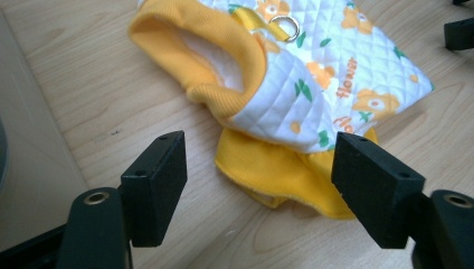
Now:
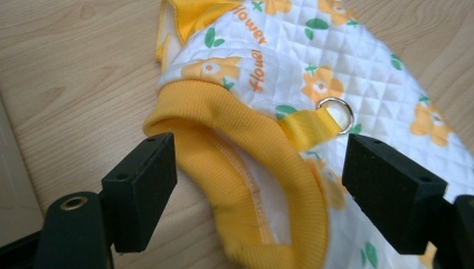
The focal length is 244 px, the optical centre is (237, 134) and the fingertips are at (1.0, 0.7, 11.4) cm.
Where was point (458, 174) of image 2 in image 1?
[381, 51]
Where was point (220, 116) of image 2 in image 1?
[186, 14]
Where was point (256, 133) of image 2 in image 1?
[214, 23]
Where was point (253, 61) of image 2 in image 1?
out of view
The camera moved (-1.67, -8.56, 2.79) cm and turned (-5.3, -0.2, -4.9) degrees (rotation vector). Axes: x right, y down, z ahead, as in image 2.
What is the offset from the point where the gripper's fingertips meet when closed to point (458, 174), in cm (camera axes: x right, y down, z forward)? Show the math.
Same point in image 1: (381, 51)
Lens distortion: small
Without the rotation = (381, 51) rotated by (5.3, 0.2, 4.9) degrees = (395, 38)
Shift in y = 38 - 174 = -136 px
Pixels from centre = 38 - 134 = -96 px
Depth = (focal length * move down - pixels from centre * move ahead) / shift = (244 * (-8.56) - (-96) * 2.79) / (-136) = (-2088.64 - (-267.84)) / (-136) = -1820.8 / (-136) = 13.4 cm
Right of the camera ≈ 12.3 cm
Down from the camera ≈ 2.2 cm
Offset = (right, down, depth) - fingertips = (12.3, 2.2, 13.4) - (1.0, 0.7, 11.4) = (11.3, 1.5, 2.0) cm
Between the fingers? no
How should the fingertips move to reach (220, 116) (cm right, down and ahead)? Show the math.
Same point in image 1: (186, 14)
Lens distortion: small
Without the rotation = (186, 14) rotated by (5.3, 0.2, 4.9) degrees = (196, -20)
Shift in y = -20 - 116 = -136 px
Pixels from centre = -20 - 134 = -154 px
Depth = (focal length * move down - pixels from centre * move ahead) / shift = (244 * (-8.56) - (-154) * 2.79) / (-136) = (-2088.64 - (-429.66)) / (-136) = -1658.98 / (-136) = 12.2 cm
Right of the camera = (x - centre x) * depth / focal length = (220 - 237) * 12.2 / 244 = -0.8 cm
Down from the camera = (y - centre y) * depth / focal length = (116 - 134) * 12.2 / 244 = -0.9 cm
Offset = (right, down, depth) - fingertips = (-0.8, -0.9, 12.2) - (1.0, 0.7, 11.4) = (-1.8, -1.6, 0.8) cm
Between the fingers? maybe
